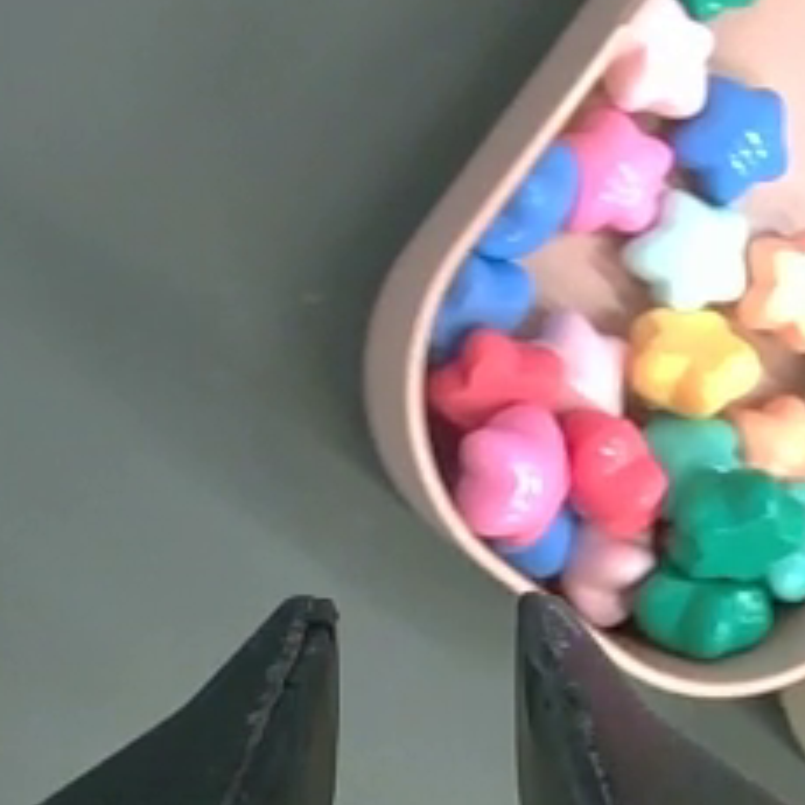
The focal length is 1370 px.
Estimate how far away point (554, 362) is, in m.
0.24
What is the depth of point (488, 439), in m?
0.23
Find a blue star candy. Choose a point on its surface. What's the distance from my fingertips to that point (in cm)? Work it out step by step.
Where the fingertips would meet: at (422, 633), depth ≈ 14.9 cm
Blue star candy: at (733, 141), depth ≈ 25.3 cm
Ahead = object depth - fingertip depth = 25.3 - 14.9 = 10.4 cm
Right of the fingertips ≈ 5.8 cm
Down from the fingertips ≈ -7.8 cm
Total distance = sqrt(ahead^2 + right^2 + down^2) = sqrt(10.4^2 + 5.8^2 + (-7.8)^2) = 14.2 cm
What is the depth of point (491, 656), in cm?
26.9
